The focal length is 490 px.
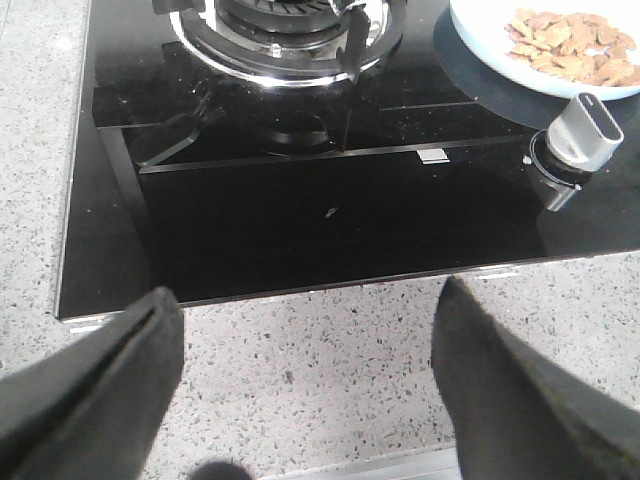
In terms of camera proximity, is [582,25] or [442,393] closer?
[442,393]

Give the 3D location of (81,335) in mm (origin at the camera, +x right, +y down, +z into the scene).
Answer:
(-115, 57, 238)

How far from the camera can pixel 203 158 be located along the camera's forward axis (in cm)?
30.3

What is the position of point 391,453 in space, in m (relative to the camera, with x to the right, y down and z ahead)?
(0.032, 0.106, 0.222)

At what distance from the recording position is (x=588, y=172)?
12.69 inches

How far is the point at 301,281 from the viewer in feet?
0.861

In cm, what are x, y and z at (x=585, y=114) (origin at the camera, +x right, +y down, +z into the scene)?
(16.1, -6.3, 30.1)

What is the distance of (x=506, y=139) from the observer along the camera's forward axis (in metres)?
0.336

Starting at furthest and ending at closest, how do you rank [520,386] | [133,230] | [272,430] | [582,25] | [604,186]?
[582,25] → [604,186] → [133,230] → [272,430] → [520,386]

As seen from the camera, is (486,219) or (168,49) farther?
(168,49)

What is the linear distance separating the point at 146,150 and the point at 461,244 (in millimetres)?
198

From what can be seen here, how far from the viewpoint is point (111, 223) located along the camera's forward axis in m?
0.272

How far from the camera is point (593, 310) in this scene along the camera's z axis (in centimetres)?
27.2

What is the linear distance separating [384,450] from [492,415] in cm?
15.0

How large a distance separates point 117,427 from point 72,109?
28.8 cm

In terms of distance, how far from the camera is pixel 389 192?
11.87 inches

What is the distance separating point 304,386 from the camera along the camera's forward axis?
0.770ft

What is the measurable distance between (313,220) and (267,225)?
27 mm

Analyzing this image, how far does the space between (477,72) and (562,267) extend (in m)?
0.167

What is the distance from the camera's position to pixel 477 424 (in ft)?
0.311

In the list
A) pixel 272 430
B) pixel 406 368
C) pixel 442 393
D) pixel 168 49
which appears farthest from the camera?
pixel 168 49

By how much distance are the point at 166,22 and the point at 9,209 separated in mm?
182

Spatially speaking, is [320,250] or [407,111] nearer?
[320,250]
